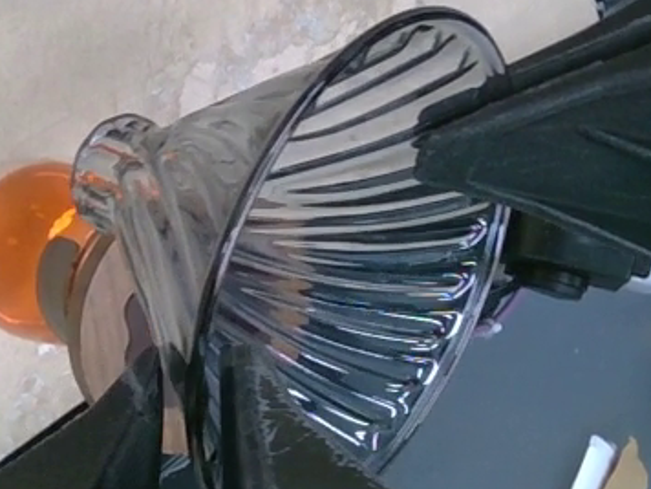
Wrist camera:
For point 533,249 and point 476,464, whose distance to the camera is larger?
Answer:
Point 476,464
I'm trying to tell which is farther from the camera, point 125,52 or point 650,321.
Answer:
Point 650,321
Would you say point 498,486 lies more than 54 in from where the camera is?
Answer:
Nope
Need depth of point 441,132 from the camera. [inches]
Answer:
7.1 in
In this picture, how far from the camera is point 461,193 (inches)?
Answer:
7.4 in
